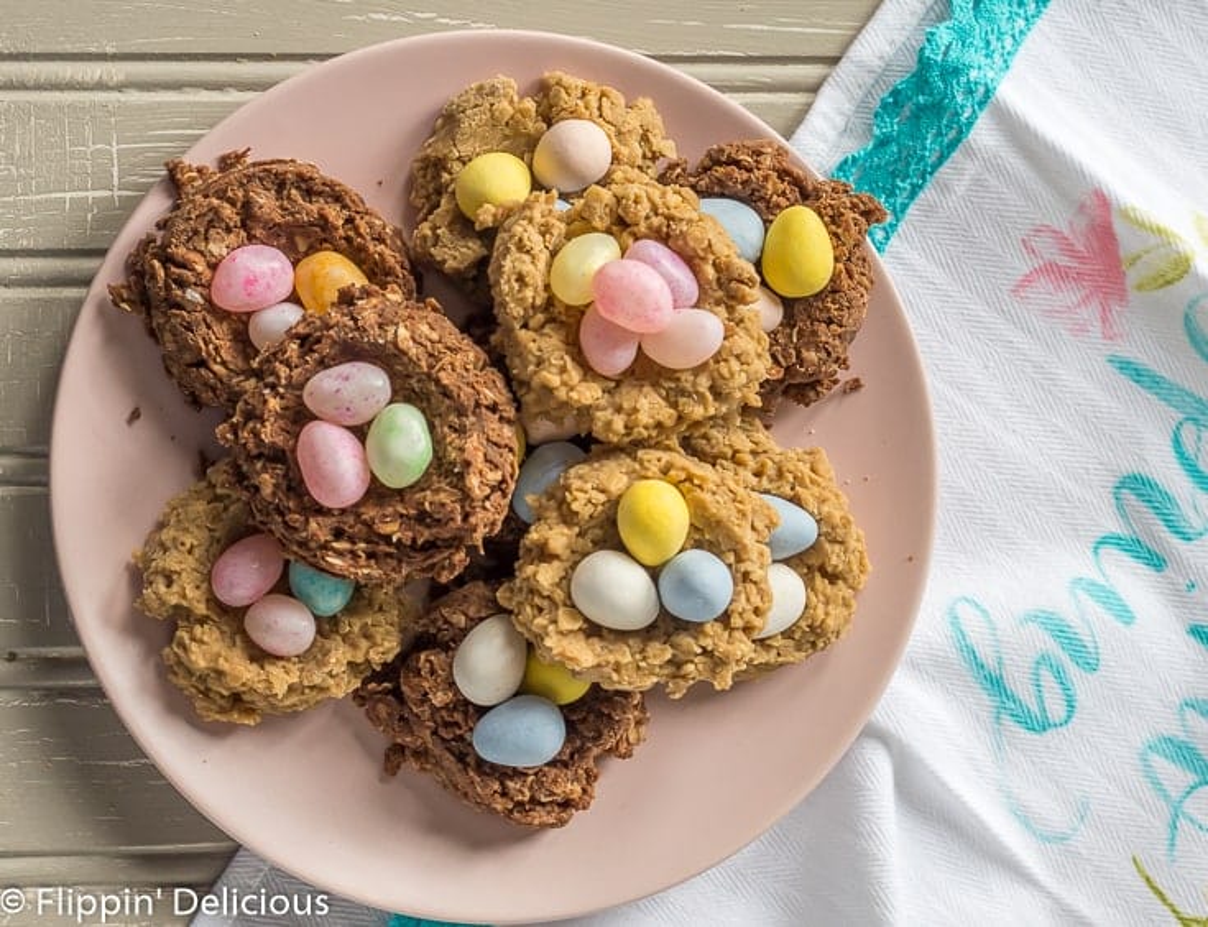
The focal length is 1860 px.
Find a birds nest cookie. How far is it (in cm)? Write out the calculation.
Pixel: (248, 267)
Edges: (147, 326), (360, 198)
Size in the image = sqrt((360 - 147)^2 + (326 - 198)^2) = 249 px
Real size: about 6.2 cm
Distance = focal length * real size / size in the image = 1860 * 6.2 / 249 = 46.3 cm
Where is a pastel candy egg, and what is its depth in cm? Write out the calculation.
Pixel: (490, 661)
Edges: (475, 704), (505, 615)
Size in the image = sqrt((505 - 475)^2 + (704 - 615)^2) = 94 px
Real size: about 2.3 cm
Distance = focal length * real size / size in the image = 1860 * 2.3 / 94 = 45.5 cm
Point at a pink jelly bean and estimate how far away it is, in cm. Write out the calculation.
Pixel: (347, 393)
Edges: (303, 400), (390, 387)
Size in the image = sqrt((390 - 303)^2 + (400 - 387)^2) = 88 px
Real size: about 2.0 cm
Distance = focal length * real size / size in the image = 1860 * 2.0 / 88 = 42.3 cm
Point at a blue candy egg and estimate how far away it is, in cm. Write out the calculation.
Pixel: (520, 732)
Edges: (474, 742), (566, 724)
Size in the image = sqrt((566 - 474)^2 + (742 - 724)^2) = 94 px
Real size: about 2.3 cm
Distance = focal length * real size / size in the image = 1860 * 2.3 / 94 = 45.5 cm
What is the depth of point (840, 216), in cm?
48.0
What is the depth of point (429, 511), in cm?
43.7
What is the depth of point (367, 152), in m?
0.487
